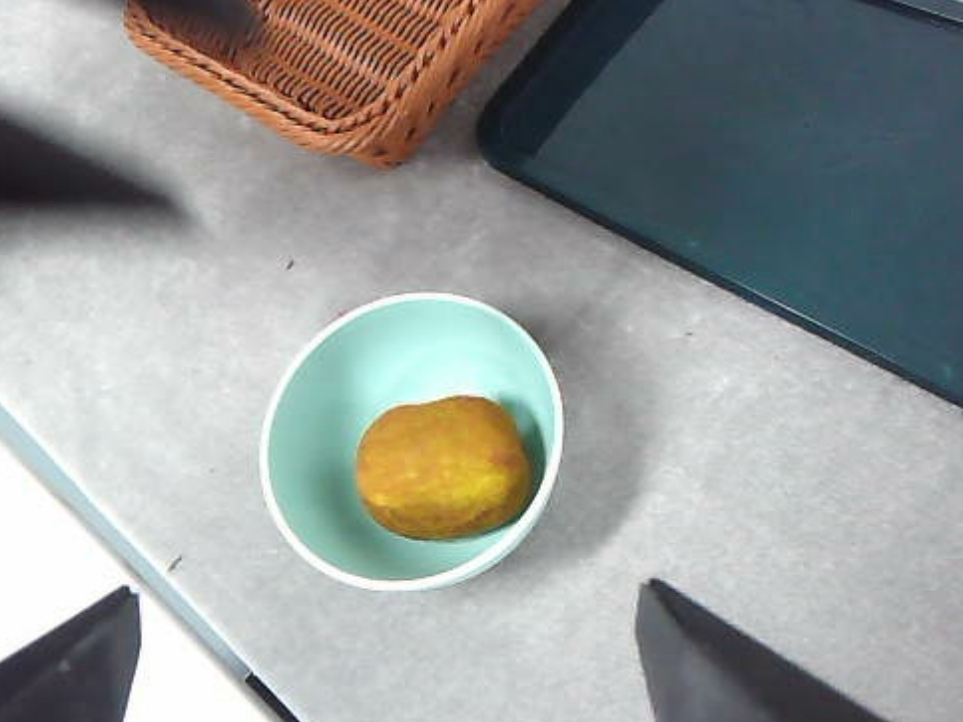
gripper line to the glossy dark tray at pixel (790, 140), vertical (wrist cam): 3.4 centimetres up
the yellowish fruit lateral offset from the jaws: 2.0 centimetres to the right
L/R offset from the gripper to the bowl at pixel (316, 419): 3.1 centimetres to the left
the bowl forward distance from tips along the approach axis: 24.4 centimetres
end effector lateral offset to the glossy dark tray: 17.4 centimetres to the right
range to the yellowish fruit: 34.1 centimetres
